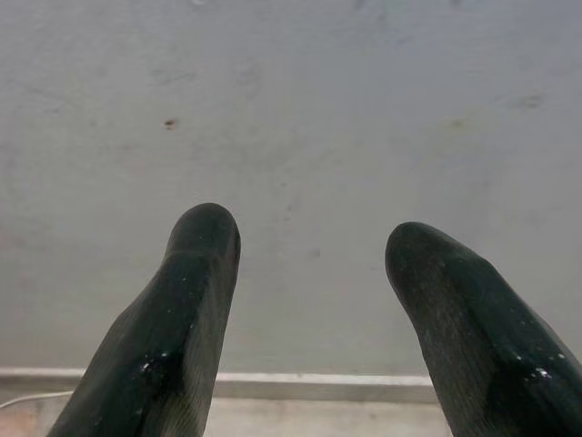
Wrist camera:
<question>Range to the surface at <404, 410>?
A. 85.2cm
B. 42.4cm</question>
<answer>A. 85.2cm</answer>
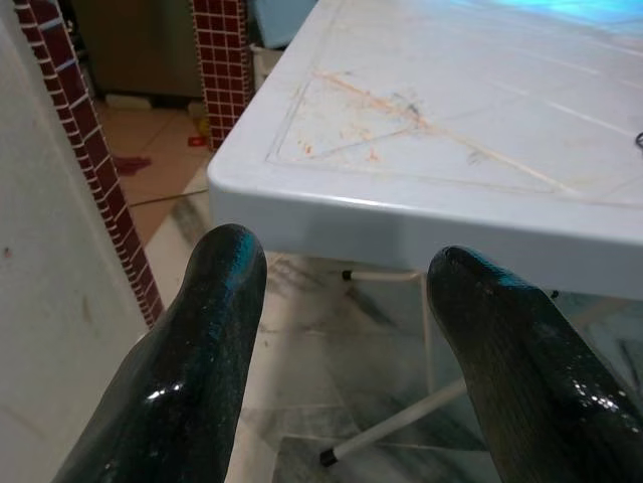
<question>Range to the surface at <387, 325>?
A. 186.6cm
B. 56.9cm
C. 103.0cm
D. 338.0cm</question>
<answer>C. 103.0cm</answer>
